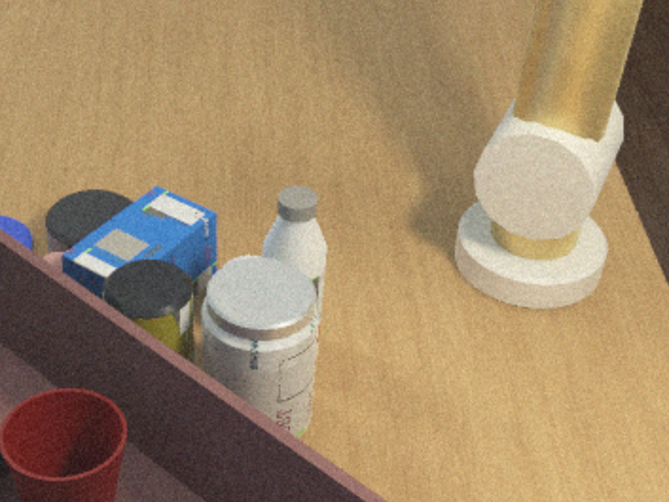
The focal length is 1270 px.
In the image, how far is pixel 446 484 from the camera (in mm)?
953

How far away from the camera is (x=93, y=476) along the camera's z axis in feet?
2.746

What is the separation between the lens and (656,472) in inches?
38.45

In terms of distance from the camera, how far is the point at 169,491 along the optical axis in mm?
924

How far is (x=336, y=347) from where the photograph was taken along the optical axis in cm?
106.3

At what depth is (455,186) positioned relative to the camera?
1.260m

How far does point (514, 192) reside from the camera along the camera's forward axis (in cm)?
106.4

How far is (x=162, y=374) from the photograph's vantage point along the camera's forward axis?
878 millimetres
